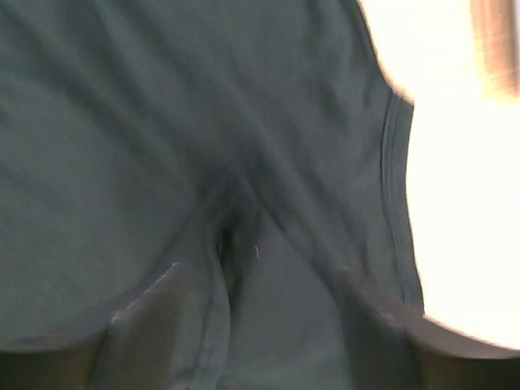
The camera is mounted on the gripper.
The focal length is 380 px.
[request] In the direction the gripper is pointing, how far off is the black cloth at 221,137? Answer in cm.
[reply] 8.9 cm.
[request] hand lined up w/ the black cloth at 221,137 to within 0.94 cm?
[reply] No.
